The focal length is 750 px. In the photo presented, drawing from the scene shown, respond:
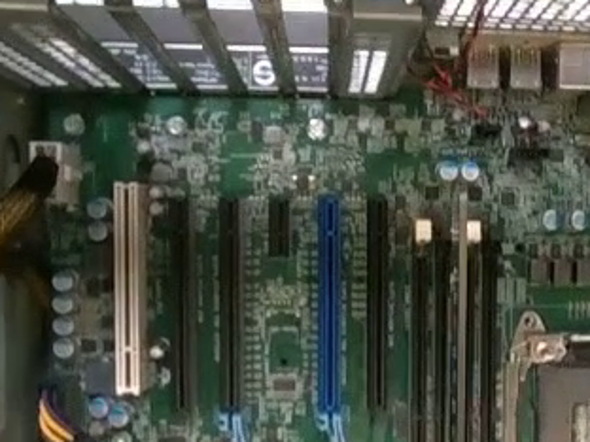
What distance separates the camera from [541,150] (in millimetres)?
309

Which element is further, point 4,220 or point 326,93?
point 326,93

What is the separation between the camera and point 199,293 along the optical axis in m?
0.32

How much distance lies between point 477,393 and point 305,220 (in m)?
0.11

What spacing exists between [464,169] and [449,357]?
0.267 feet

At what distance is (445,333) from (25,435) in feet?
0.58

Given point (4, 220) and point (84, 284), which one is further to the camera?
point (84, 284)

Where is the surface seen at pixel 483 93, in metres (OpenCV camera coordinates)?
(0.081, -0.055, 0.319)

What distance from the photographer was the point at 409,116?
12.71 inches

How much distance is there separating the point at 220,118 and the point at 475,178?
111 mm

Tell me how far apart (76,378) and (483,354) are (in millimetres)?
172

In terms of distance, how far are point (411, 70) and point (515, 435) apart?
163 mm

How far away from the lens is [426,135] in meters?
0.32

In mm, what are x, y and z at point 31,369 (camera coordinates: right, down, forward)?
(-106, 61, 315)

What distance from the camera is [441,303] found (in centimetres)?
31.5

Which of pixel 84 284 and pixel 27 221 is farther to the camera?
pixel 84 284

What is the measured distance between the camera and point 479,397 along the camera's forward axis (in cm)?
31.3

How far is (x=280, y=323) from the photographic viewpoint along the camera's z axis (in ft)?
1.05

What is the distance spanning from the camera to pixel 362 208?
322mm

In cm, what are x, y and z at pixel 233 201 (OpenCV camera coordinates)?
(-2.4, -0.8, 31.3)

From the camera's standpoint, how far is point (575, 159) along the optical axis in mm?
318
